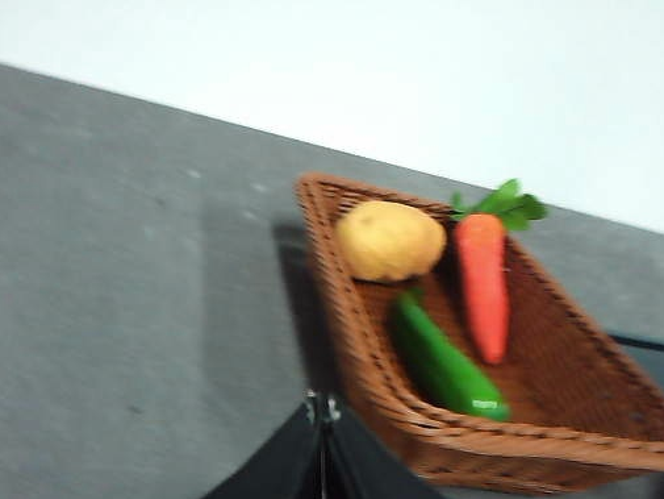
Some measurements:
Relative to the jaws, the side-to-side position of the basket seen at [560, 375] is 15.6cm to the right.
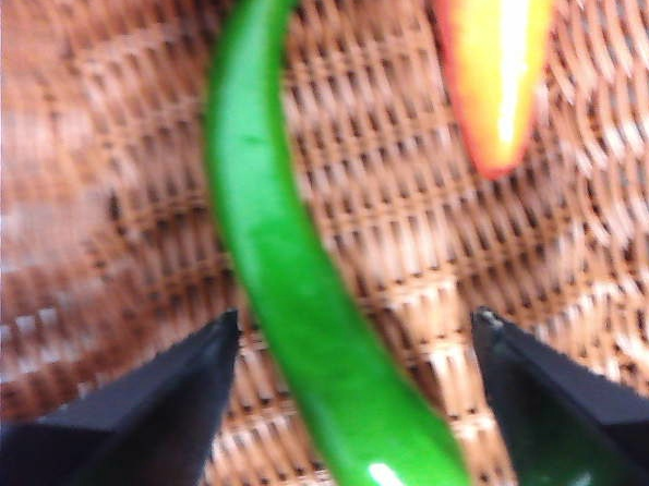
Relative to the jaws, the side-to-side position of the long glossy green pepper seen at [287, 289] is 1.6cm to the left.
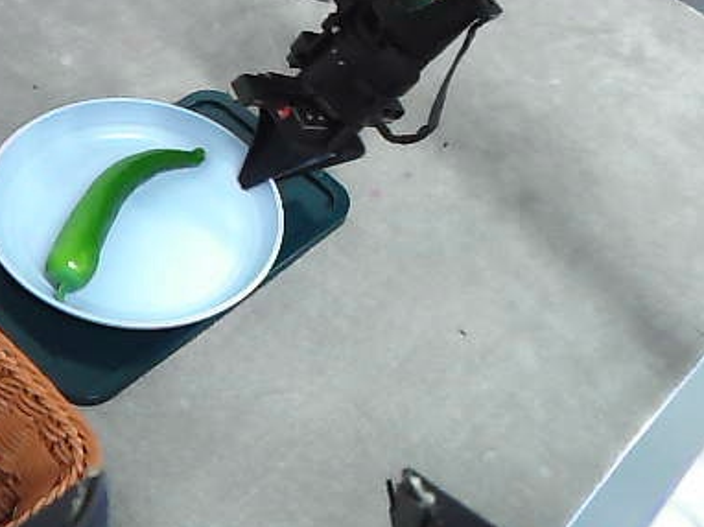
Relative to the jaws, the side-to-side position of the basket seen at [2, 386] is 13.3cm to the left.
